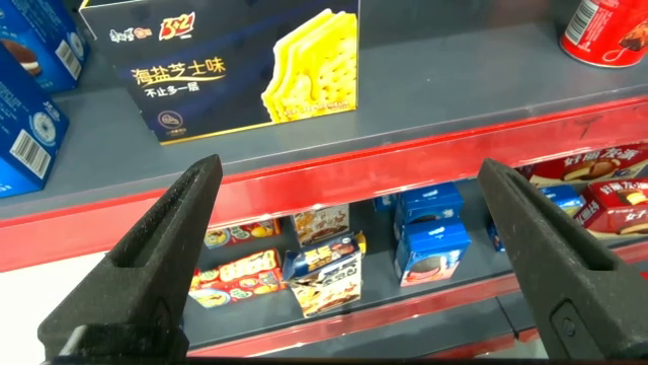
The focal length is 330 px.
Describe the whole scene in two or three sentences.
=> A gripper with two dark, open fingers is in front of grey shelves with red front edges. The upper shelf holds a dark box with yellow crackers pictured on it, some blue boxes and a red can. The lower shelf has a mix of red, blue and brownish snack packages.
Less than 400 millimeters between the lens and the spot at (29,213)? Answer yes or no.
=> Yes.
Tell me the distance from the viewpoint to the dark cracker box near (242,66).
=> The distance from the camera to the dark cracker box near (242,66) is 218 millimeters.
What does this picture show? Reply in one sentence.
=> It shows a gripper's view of store-style shelves stocked with packaged snacks.
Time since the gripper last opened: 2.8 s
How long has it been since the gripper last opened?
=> It has been 2.8 s since the gripper last opened.
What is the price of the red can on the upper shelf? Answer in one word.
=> Unknown
In this picture, how far from the camera is the spot at (98,314)?
=> The distance from the camera to the spot at (98,314) is 67 millimeters.
